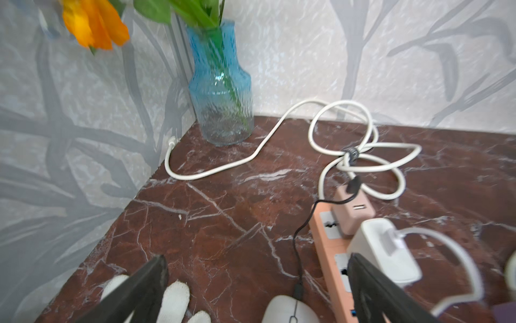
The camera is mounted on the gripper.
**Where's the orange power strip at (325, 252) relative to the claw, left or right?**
right

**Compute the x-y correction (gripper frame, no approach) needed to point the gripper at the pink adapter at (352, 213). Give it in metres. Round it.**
0.09 m right; 0.04 m down

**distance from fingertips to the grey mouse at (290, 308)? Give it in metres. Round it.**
about 0.12 m

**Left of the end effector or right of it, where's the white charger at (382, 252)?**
right

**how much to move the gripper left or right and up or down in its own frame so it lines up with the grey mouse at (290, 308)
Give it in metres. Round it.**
0.03 m right; 0.11 m down

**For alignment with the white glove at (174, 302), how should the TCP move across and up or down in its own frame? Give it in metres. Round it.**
0.09 m left; 0.13 m down

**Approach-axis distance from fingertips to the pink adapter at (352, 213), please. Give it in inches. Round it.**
about 3 in

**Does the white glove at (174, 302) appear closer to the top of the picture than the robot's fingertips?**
no

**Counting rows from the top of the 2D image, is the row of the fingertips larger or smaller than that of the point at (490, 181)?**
larger

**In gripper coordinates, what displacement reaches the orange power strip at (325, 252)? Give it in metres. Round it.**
0.08 m right; 0.08 m down; 0.07 m forward

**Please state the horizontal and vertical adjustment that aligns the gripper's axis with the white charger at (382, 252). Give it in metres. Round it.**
0.10 m right; 0.04 m down

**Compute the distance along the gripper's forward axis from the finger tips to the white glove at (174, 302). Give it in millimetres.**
about 50 mm

